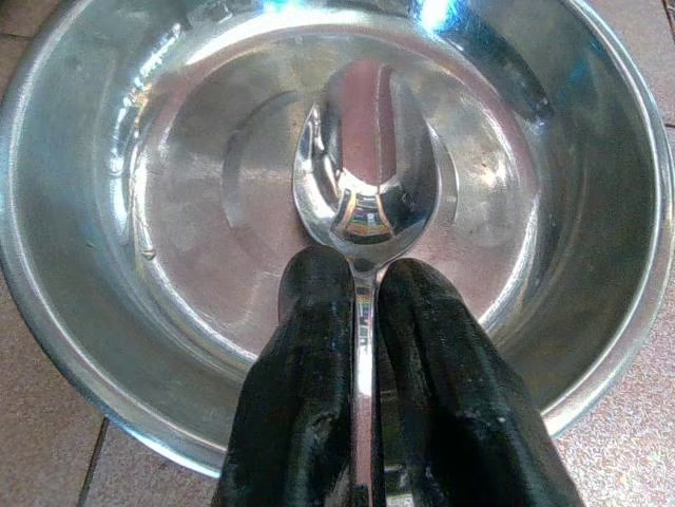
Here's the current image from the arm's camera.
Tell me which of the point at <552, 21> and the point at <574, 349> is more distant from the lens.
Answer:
The point at <552, 21>.
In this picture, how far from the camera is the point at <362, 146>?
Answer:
Roughly 128 mm.
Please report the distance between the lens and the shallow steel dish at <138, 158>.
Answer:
Roughly 138 mm.
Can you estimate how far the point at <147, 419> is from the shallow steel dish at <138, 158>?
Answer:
Roughly 83 mm.
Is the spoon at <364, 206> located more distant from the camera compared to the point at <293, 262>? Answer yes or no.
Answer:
Yes.
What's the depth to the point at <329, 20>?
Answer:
Roughly 151 mm.
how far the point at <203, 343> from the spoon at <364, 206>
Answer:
Roughly 60 mm.
